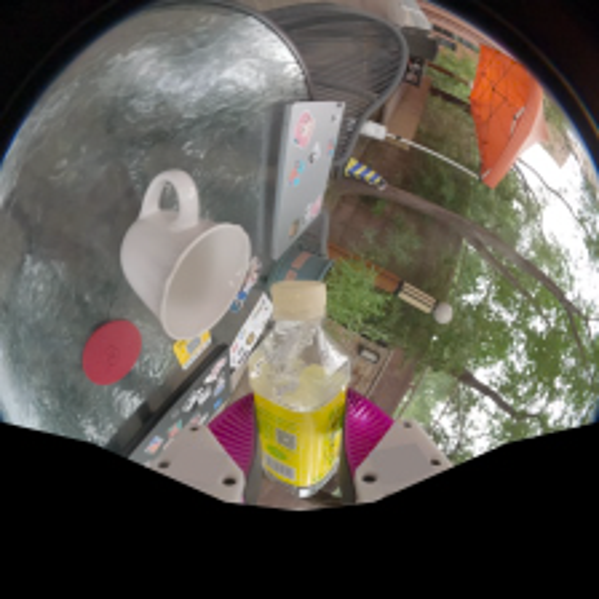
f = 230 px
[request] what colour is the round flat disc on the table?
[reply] red
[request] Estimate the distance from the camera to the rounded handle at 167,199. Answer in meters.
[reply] approx. 0.188 m
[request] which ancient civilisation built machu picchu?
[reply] machu picchu was built by the inca.
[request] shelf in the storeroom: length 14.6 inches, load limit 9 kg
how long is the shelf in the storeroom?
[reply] the storeroom shelf is 14.6 inches long.
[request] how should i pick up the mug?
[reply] by its handle, keeping a gentle grip
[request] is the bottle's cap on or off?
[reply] it's on
